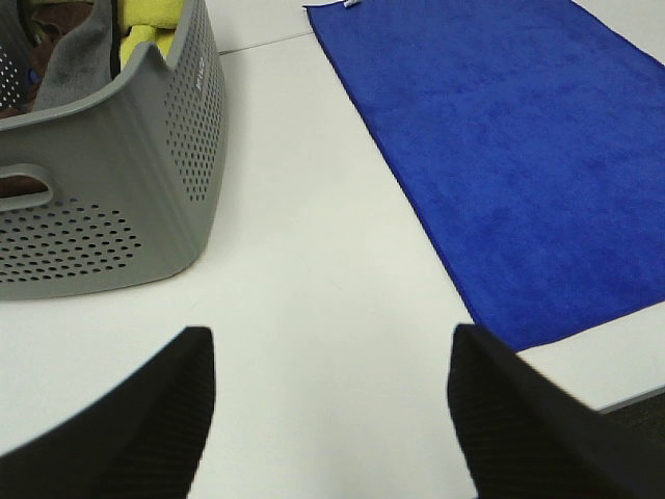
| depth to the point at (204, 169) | 18.7 inches. |
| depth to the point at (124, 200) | 14.7 inches. |
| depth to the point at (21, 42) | 22.6 inches. |
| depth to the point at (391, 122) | 22.3 inches. |
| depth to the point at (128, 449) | 2.8 inches. |
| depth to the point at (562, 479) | 2.7 inches. |
